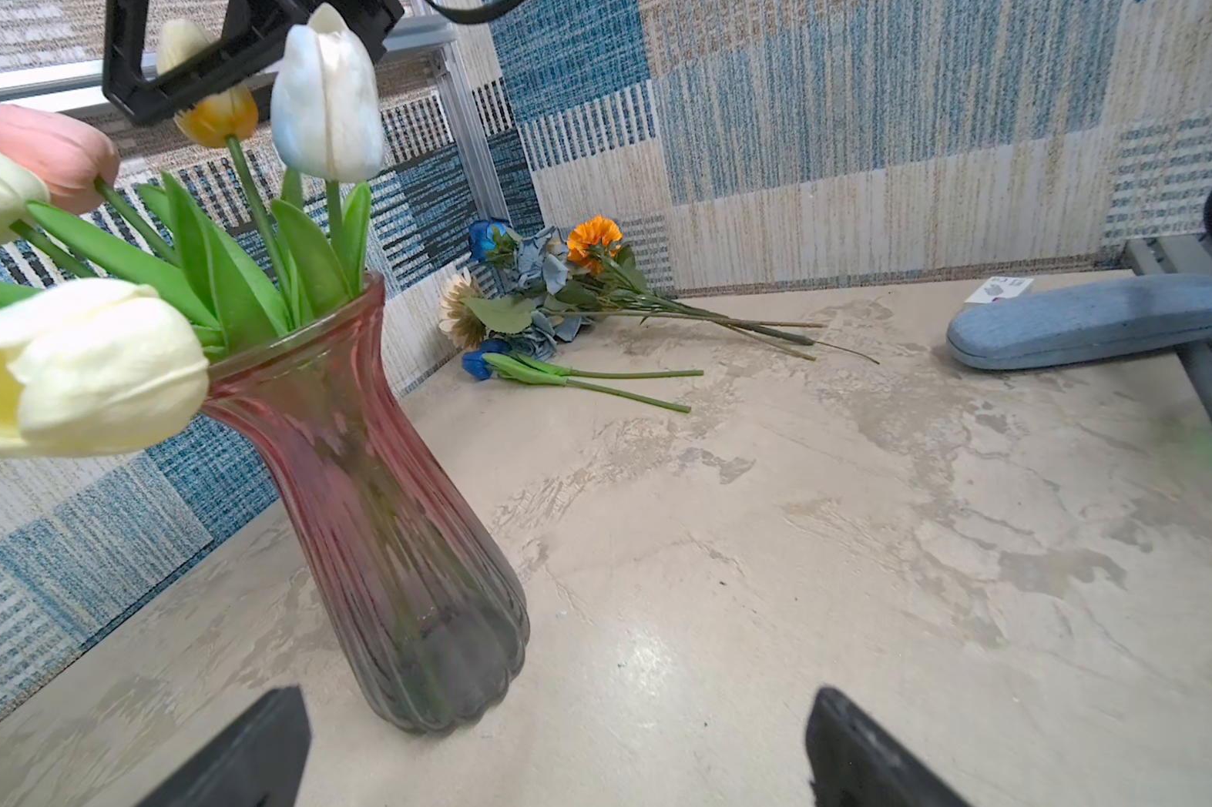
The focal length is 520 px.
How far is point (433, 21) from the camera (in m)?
0.68
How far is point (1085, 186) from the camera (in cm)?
47.7
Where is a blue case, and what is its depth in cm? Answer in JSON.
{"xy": [1097, 317], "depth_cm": 35.5}
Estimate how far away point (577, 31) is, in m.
0.64
